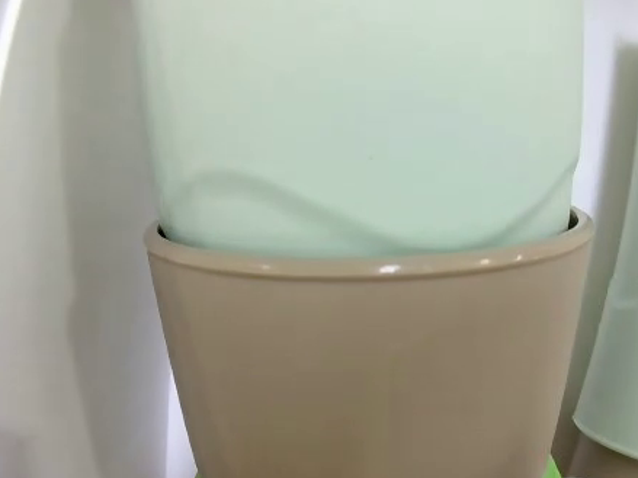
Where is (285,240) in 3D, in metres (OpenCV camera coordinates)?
(-0.004, 0.000, 0.067)

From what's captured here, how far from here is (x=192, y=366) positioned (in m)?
0.075

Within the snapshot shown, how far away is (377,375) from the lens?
0.213ft

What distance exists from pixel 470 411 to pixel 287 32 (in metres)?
0.055

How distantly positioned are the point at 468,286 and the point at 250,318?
2.7 centimetres

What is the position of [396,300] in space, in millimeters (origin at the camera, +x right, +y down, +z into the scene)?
(9, 7, 61)

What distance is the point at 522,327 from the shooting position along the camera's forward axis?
0.066m

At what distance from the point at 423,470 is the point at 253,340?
3.1cm

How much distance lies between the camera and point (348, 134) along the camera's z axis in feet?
0.204

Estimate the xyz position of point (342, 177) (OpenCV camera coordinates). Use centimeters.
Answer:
(0.3, -0.7, 6.4)

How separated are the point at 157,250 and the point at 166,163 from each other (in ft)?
0.040

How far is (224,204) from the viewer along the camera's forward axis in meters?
0.068

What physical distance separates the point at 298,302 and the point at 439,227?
0.021 meters

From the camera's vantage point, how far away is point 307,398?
0.220 feet

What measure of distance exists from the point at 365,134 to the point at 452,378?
33mm

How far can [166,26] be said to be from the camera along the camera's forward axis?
0.063m

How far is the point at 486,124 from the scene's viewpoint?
6.3 centimetres

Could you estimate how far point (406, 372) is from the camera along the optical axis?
65 millimetres
